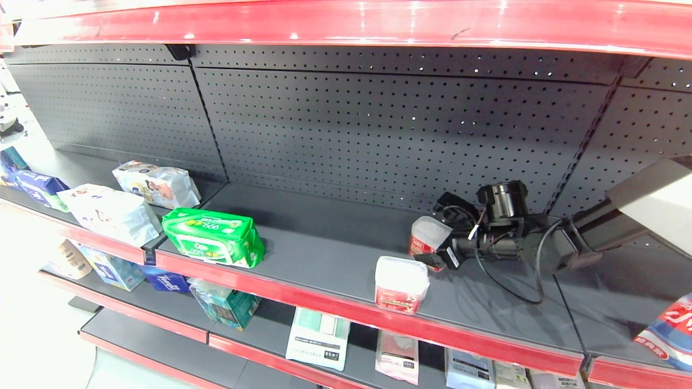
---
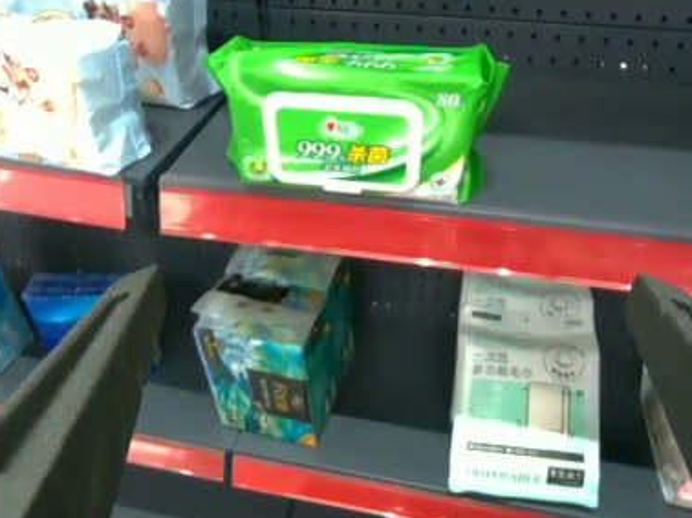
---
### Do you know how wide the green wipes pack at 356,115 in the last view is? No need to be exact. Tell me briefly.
Close to 11 centimetres.

